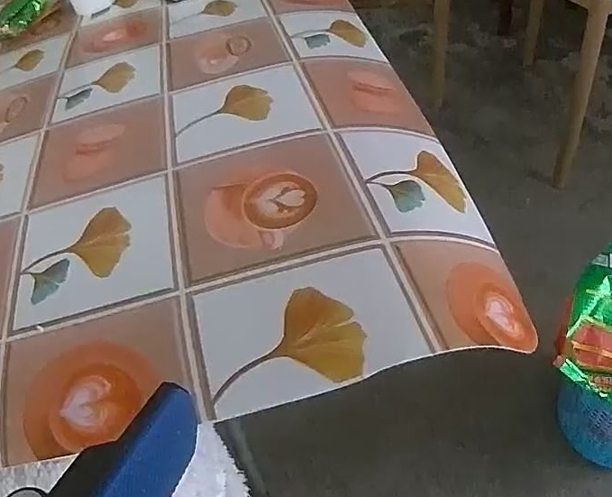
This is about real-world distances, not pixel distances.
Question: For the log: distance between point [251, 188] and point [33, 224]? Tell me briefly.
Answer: Somewhere around 13.7cm.

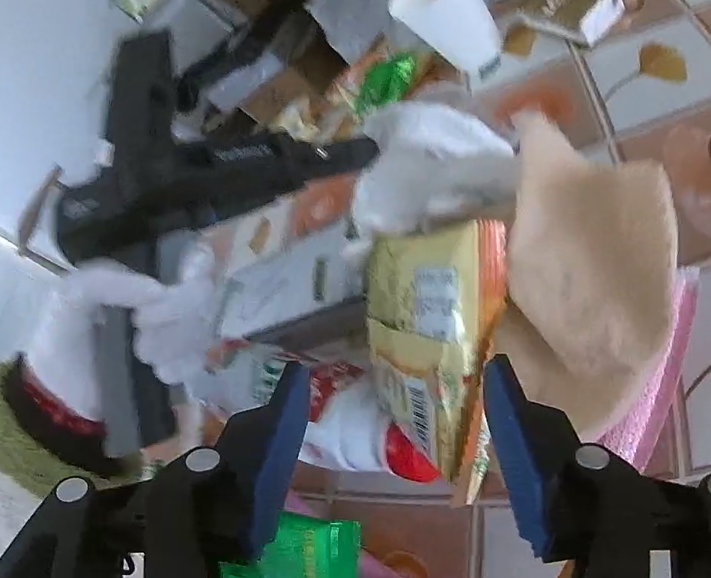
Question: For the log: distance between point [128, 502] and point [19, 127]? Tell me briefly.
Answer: Somewhere around 200.1cm.

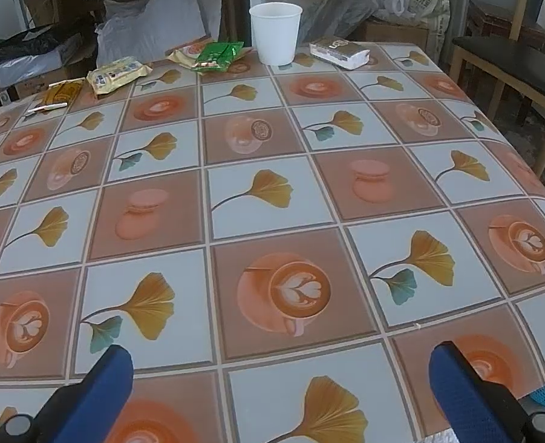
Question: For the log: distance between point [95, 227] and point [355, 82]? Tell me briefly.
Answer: Somewhere around 37.3cm.

